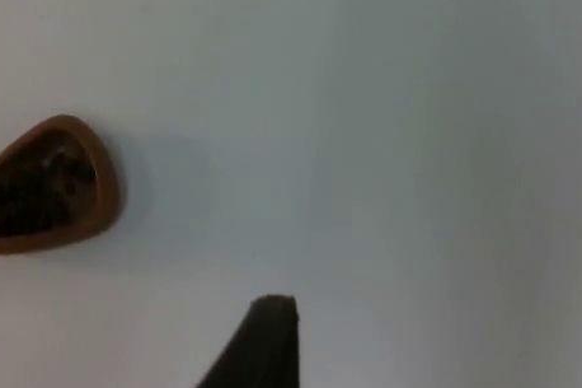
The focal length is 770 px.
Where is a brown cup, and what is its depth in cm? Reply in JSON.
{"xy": [47, 194], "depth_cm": 45.8}
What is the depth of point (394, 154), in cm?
46.0
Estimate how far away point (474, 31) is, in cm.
48.2
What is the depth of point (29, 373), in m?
0.434
